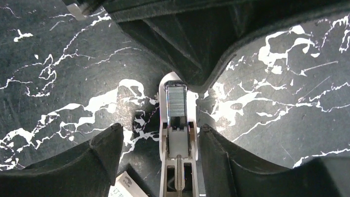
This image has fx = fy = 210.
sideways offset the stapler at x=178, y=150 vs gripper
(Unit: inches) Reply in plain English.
It comes to 0.5 inches to the right.

